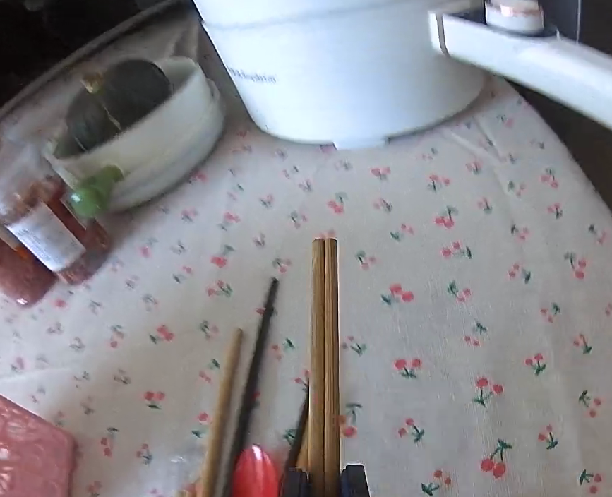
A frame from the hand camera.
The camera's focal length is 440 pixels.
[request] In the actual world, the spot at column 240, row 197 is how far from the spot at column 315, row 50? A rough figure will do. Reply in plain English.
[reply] Estimated: 13 centimeters.
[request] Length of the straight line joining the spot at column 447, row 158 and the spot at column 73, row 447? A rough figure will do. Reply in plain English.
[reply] ~33 centimeters
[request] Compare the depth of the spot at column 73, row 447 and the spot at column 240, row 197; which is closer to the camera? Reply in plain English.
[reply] The spot at column 73, row 447, I think.
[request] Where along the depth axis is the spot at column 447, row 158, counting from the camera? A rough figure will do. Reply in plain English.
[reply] I'd estimate 31 centimeters.
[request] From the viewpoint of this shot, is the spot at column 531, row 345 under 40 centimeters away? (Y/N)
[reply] Y
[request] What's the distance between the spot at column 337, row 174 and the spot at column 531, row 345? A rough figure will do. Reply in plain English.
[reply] Looks like 19 centimeters.
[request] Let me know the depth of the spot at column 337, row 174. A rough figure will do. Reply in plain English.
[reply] Somewhere near 32 centimeters.
